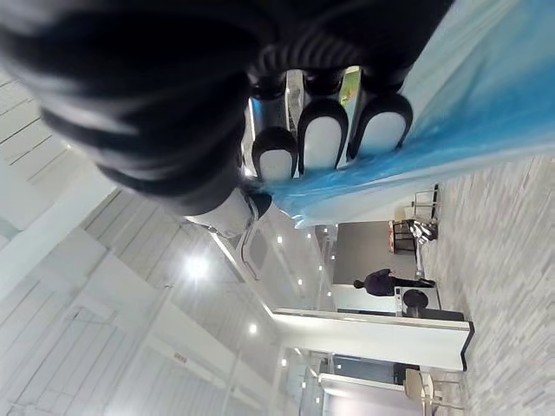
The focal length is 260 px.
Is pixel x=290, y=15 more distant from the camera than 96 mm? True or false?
False
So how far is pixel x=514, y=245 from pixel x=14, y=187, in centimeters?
Approximately 330.6 cm
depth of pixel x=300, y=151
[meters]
Approximately 0.100 m
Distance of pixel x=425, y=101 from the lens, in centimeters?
Approximately 9.4 cm
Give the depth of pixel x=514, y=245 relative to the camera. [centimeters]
Approximately 172.6 cm
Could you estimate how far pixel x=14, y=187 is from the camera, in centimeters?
Approximately 169.2 cm
